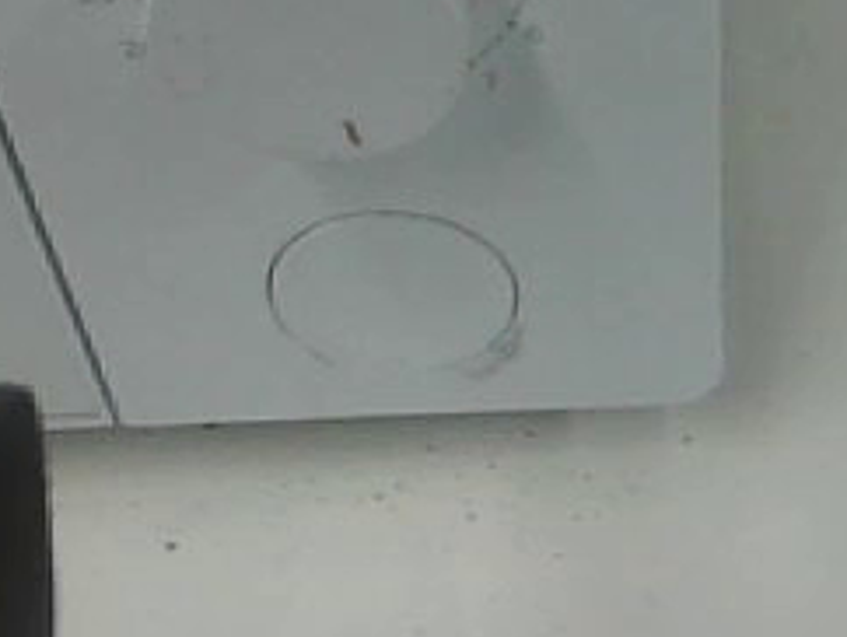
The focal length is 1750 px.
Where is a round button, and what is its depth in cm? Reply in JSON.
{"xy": [386, 292], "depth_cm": 24.5}
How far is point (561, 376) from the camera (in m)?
0.259
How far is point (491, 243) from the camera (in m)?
0.238
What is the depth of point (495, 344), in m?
0.253
